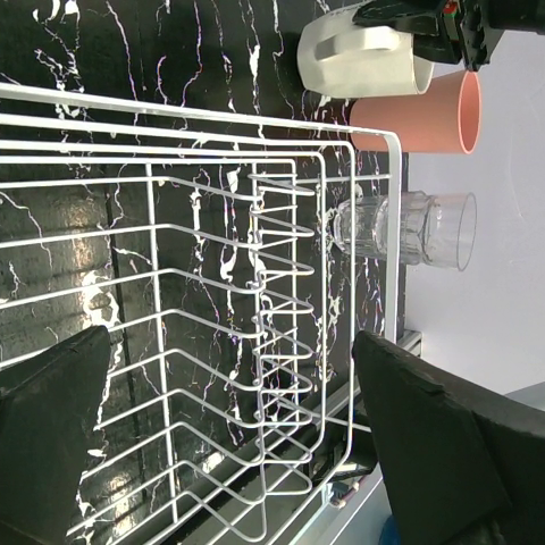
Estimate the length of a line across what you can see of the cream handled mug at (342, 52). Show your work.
Actual span ≈ 10.6 cm
Edge pixels: (297, 55), (413, 48)
Span in the image = √((413 - 297)² + (55 - 48)²) = 116 px
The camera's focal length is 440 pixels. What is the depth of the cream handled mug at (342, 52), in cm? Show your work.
Distance = focal length × actual span / span in the image = 440 × 10.6 / 116 = 40.2 cm
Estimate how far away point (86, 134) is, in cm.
27.2
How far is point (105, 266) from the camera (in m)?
0.292
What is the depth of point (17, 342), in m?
0.252
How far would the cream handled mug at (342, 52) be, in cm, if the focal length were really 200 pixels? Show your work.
Distance = focal length × actual span / span in the image = 200 × 10.6 / 116 = 18.3 cm
